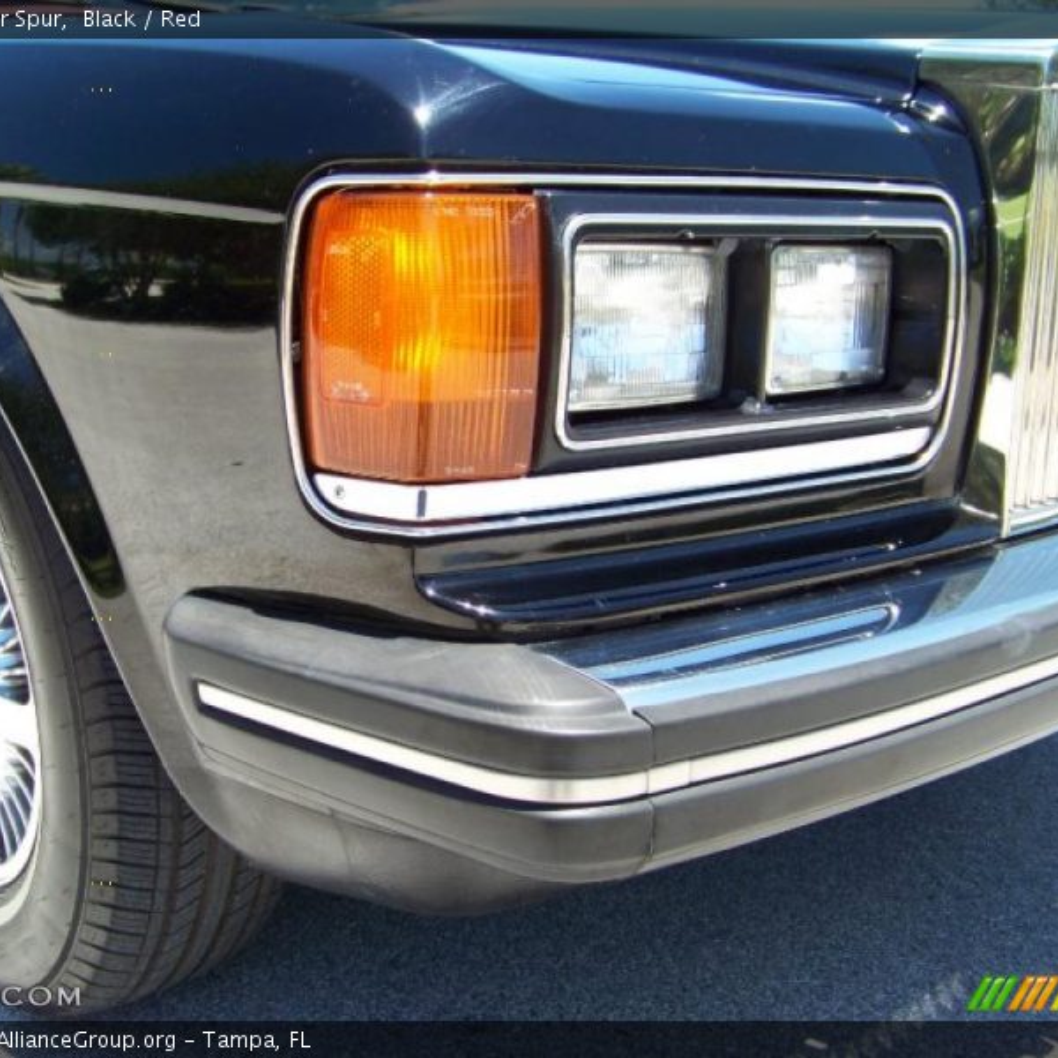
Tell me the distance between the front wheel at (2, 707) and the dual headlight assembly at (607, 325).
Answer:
0.67 meters
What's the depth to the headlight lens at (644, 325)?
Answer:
1.51 meters
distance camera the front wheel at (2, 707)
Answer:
1.82 meters
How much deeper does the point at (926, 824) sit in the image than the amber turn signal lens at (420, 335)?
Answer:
0.77 meters
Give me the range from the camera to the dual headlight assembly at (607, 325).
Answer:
1.50 meters
